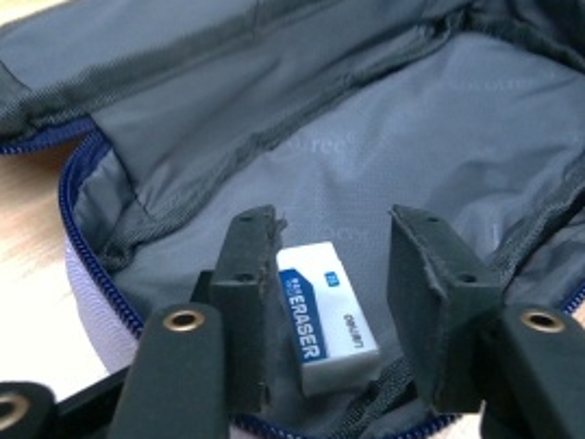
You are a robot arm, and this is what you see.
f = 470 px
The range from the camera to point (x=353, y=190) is 17 cm.
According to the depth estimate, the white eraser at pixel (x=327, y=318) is 10 cm from the camera.
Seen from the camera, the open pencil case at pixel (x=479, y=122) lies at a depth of 18 cm.
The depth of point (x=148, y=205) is 15 cm.
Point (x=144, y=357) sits 6 cm from the camera.
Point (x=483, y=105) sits 19 cm from the camera.
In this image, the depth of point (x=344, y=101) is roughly 19 cm.
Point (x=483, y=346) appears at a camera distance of 7 cm.
